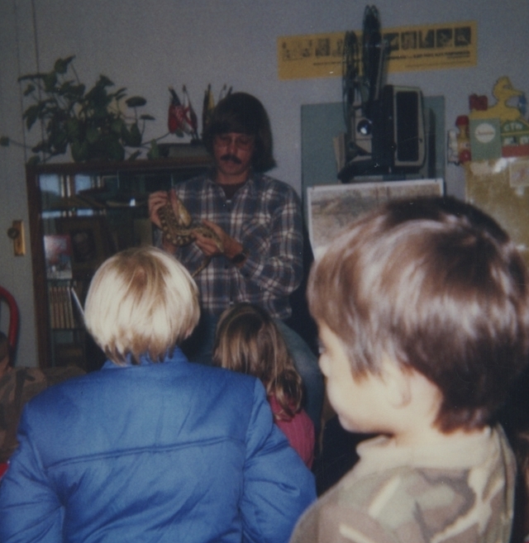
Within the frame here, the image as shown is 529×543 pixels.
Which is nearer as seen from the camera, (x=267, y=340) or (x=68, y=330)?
(x=267, y=340)

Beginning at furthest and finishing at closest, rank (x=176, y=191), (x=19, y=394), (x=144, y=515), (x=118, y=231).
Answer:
(x=118, y=231) > (x=176, y=191) > (x=19, y=394) > (x=144, y=515)

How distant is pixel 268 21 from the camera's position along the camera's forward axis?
124 inches

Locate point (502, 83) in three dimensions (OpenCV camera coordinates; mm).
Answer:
(1389, -1097, 2923)

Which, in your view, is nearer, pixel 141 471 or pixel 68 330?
pixel 141 471

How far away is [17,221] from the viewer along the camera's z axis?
346 centimetres

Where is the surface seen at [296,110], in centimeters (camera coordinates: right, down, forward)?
(20, -101, 317)

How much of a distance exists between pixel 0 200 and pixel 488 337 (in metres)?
3.66

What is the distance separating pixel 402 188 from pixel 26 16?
2.75m

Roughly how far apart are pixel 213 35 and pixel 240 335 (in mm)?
2396

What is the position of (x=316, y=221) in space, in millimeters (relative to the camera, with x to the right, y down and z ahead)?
(271, -259, 2638)

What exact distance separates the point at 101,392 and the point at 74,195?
8.10 feet

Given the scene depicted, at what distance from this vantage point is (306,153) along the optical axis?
3.17m

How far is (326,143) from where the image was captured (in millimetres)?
3140

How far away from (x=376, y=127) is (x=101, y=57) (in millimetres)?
1982

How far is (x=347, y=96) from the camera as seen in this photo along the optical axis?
276 centimetres

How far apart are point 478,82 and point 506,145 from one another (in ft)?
1.35

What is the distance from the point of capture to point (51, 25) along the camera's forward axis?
11.1 feet

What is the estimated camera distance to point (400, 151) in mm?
2376

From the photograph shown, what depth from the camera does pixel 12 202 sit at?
348cm

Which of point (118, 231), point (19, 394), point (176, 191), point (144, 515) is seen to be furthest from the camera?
point (118, 231)

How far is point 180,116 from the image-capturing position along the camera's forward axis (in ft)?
10.3

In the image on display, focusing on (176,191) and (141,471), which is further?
(176,191)
